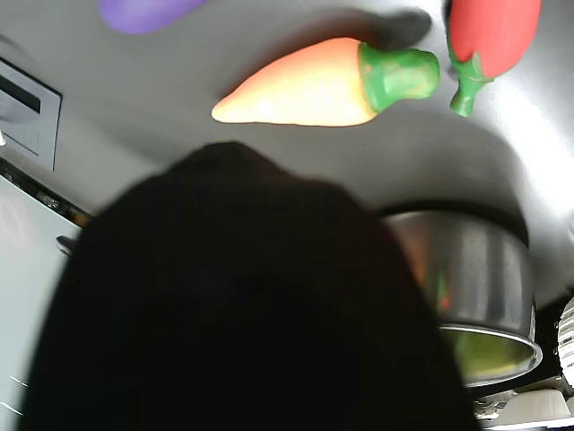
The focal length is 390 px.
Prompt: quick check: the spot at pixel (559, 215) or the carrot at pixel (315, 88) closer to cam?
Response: Looks like the carrot at pixel (315, 88).

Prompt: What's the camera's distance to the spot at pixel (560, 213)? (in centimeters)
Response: I'd estimate 23.7 centimeters.

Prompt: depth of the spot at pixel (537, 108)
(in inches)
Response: About 7.0 inches from the camera.

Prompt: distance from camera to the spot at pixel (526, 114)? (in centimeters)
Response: Roughly 18.4 centimeters.

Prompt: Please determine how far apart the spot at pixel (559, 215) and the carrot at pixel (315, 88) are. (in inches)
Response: It comes to 8.9 inches.

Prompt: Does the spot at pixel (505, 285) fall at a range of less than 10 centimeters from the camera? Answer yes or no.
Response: No

